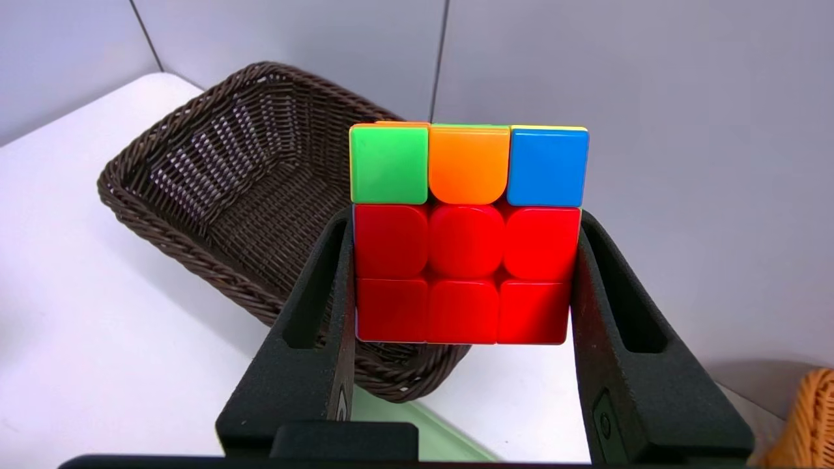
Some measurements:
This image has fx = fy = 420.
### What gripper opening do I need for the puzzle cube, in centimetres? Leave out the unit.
6.0

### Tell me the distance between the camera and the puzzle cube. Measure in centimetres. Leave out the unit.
11.5

